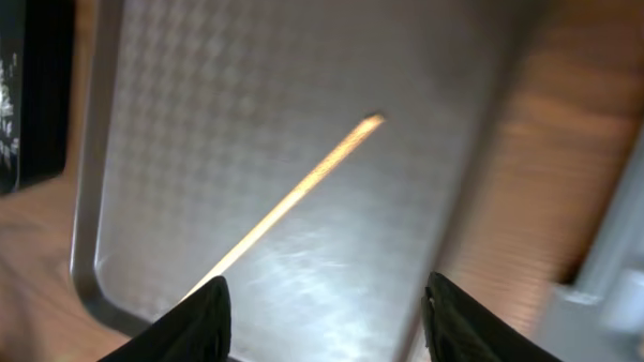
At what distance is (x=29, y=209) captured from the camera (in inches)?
12.98

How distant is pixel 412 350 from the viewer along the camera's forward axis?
0.835 ft

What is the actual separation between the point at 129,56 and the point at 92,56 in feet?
0.10

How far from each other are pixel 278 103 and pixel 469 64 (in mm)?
130

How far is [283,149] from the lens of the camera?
25.5 cm

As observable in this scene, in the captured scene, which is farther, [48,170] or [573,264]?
[48,170]

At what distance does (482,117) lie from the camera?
0.22 meters

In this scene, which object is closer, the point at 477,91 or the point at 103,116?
the point at 477,91

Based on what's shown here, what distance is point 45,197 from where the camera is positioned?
1.054 ft

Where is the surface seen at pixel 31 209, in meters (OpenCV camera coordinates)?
(-0.278, 0.027, 0.329)

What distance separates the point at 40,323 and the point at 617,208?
19.86 inches

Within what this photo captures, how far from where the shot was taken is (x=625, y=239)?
0.660ft

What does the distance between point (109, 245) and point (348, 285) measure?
0.708 feet

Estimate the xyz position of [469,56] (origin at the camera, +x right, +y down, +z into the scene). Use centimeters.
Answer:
(9.2, -7.8, 21.6)

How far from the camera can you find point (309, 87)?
24.3 centimetres

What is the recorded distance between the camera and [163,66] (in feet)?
0.88

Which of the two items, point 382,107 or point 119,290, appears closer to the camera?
point 382,107

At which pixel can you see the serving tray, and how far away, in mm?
(301, 74), 243 mm
